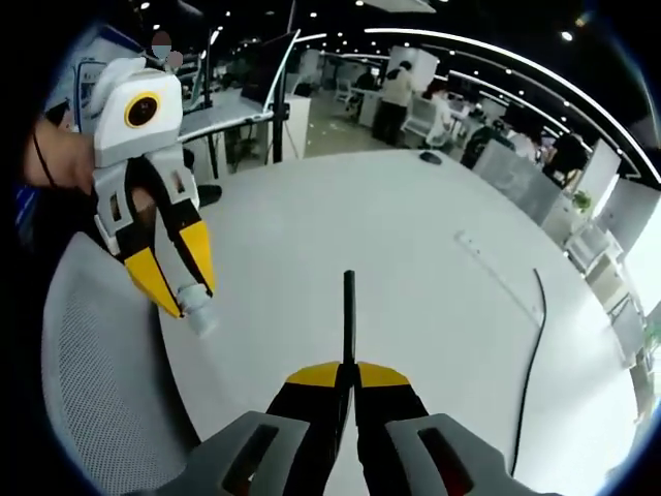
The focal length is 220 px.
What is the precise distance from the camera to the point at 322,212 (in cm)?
43.3

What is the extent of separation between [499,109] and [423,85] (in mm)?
1568

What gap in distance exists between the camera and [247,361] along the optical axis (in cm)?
22.3

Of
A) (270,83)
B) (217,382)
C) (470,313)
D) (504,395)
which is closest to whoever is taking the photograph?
(217,382)

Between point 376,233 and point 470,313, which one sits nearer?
point 470,313

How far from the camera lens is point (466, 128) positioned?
9.816ft

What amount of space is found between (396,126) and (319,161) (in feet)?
9.722

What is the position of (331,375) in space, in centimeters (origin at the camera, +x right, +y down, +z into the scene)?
(-0.4, 5.1, 8.6)

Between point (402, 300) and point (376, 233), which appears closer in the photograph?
point (402, 300)

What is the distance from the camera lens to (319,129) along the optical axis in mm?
3116

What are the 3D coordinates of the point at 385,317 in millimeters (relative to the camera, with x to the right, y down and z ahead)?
(64, 84, 295)

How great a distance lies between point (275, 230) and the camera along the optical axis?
0.376 metres

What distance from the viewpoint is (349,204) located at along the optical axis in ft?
1.532

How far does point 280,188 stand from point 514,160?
3.368 feet

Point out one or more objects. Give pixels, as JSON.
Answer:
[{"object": "black cable", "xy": [350, 304]}]

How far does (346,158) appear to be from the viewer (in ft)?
2.110

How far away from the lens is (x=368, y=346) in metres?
0.263

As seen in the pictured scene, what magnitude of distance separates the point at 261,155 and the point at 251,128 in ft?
1.772
